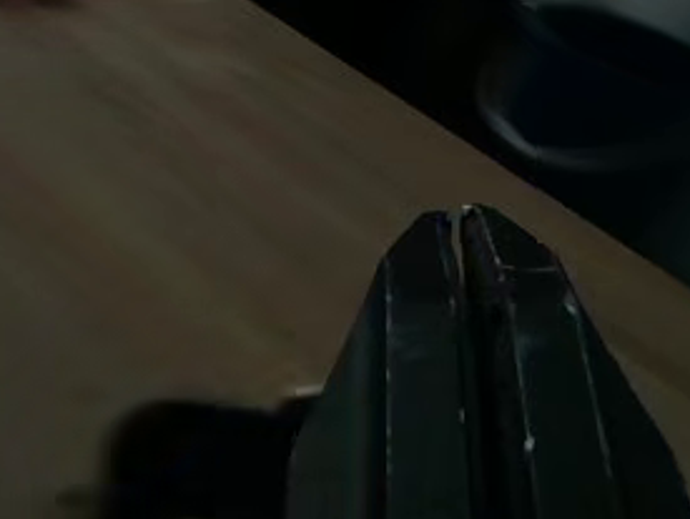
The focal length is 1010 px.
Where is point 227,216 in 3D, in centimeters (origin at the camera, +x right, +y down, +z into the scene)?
(-5.1, -2.0, 44.4)

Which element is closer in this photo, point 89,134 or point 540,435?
point 540,435

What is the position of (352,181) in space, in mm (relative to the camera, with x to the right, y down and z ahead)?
(4, -39, 498)

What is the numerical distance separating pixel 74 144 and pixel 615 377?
414 millimetres

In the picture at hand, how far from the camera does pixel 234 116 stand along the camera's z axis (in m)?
0.525

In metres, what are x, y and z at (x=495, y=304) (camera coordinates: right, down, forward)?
(0.013, 0.004, 0.084)

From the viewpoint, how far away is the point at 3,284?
0.370m

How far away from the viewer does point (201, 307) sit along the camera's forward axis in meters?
0.389

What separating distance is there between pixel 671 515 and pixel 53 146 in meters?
0.419

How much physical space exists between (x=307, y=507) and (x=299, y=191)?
40.5cm

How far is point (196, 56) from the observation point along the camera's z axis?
571 millimetres

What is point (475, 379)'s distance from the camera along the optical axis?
0.080 meters

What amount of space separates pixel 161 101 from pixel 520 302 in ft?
1.497

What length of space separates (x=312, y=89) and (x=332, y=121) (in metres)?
0.038

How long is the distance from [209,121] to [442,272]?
1.426 feet

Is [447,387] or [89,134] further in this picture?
[89,134]

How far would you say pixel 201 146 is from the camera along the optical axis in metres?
0.489

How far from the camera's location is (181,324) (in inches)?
14.89

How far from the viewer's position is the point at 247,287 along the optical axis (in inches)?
16.02

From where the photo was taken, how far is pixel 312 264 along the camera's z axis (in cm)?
43.2
